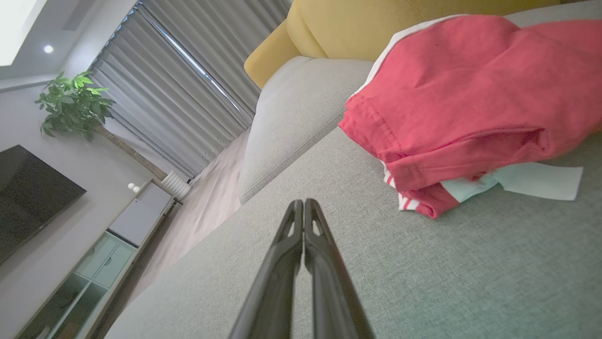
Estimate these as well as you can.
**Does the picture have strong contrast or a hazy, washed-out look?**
The picture looks hazy and washed out, with fairly low contrast.

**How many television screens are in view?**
There is one television screen in view.

**the potted plant near (75, 103) or the point at (469, 54) nearer to camera**
point at (469, 54)

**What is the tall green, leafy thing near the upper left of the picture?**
A potted plant

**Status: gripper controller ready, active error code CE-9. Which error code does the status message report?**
The status message reports error code CE-9.

